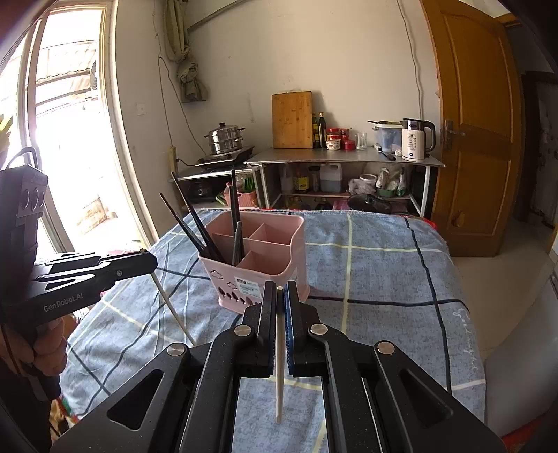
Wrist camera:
closer to camera: the spot at column 334, row 70 or the spot at column 168, row 222?
spot at column 334, row 70
Quick one: depth of the spot at column 211, row 242, in mm? Number only.
325
Depth reading at the spot at column 114, row 145, in mm? Number only.
1015
